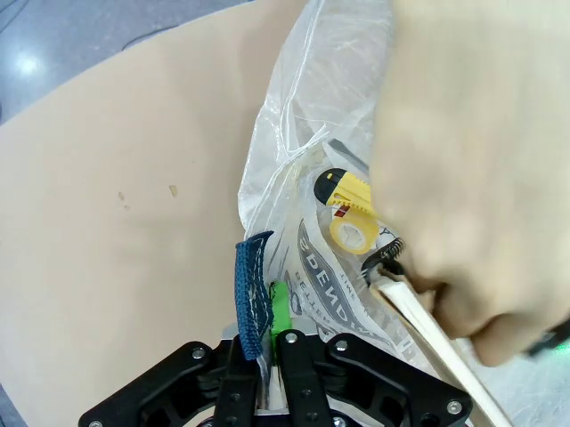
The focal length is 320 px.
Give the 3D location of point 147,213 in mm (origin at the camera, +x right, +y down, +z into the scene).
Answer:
(-145, -5, 321)

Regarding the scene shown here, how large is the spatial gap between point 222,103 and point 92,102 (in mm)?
158

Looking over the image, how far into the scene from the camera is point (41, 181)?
303 mm

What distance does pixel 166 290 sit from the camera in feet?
1.052

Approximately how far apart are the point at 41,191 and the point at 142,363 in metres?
0.231

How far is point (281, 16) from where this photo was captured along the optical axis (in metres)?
0.349

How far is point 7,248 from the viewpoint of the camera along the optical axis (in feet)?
0.957

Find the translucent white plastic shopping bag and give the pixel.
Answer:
(303, 133)

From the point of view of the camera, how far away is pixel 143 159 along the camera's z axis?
0.323 m

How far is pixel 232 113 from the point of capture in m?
0.338

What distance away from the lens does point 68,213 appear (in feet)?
1.008

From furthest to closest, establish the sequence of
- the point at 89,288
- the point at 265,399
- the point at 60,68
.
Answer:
the point at 60,68 > the point at 89,288 > the point at 265,399

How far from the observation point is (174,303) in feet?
1.054

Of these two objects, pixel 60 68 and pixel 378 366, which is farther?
pixel 60 68

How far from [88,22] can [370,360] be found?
171.1 centimetres

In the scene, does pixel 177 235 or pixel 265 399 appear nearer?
pixel 265 399

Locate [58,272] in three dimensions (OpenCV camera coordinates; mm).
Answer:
(-259, 62, 302)

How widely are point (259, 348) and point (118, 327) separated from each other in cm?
28.7
